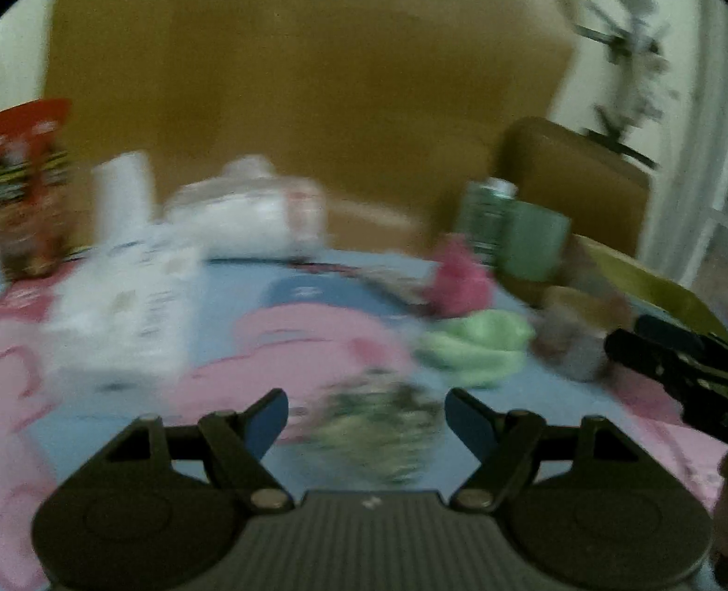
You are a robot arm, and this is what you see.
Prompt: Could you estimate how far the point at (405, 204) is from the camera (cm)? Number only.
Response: 43.8

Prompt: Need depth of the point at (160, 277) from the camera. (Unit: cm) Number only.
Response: 19.3

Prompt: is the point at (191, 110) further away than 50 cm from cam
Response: no

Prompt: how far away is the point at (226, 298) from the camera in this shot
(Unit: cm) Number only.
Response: 26.6

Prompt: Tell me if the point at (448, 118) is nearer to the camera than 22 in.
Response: yes

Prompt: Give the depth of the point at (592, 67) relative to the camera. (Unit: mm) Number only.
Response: 347

